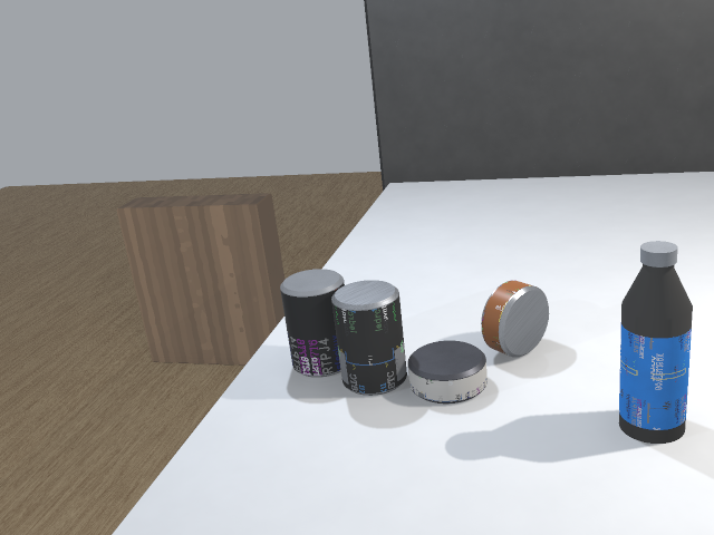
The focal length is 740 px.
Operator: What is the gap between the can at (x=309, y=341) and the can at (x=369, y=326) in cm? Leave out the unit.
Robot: 0.6
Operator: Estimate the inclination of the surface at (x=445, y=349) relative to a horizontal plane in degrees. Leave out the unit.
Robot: 0
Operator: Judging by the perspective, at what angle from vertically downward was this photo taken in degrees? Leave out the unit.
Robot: 69
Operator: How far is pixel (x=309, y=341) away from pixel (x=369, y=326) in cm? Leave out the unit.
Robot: 9.6
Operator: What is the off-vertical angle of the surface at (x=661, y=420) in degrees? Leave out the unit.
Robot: 0
